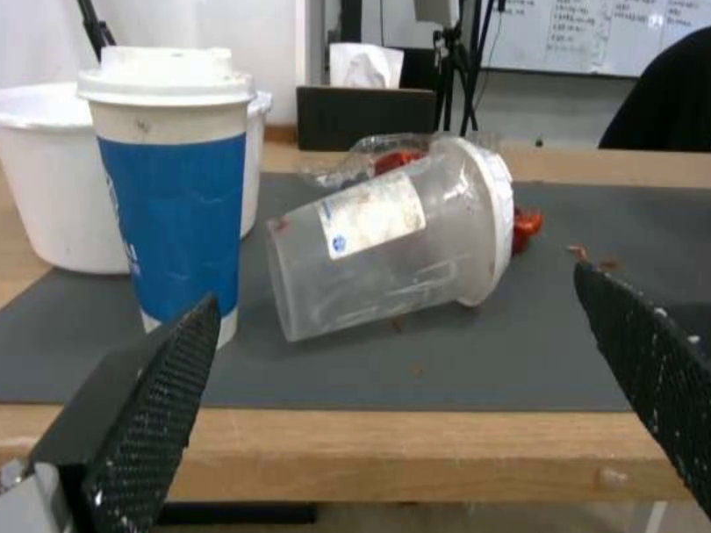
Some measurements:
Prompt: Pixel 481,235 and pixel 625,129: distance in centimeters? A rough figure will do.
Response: 181 cm

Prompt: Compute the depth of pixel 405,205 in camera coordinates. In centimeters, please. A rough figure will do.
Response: 25 cm

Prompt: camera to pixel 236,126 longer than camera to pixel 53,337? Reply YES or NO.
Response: NO

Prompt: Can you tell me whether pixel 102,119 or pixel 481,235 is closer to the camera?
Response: pixel 102,119

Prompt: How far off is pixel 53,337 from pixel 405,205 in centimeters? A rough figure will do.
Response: 22 cm

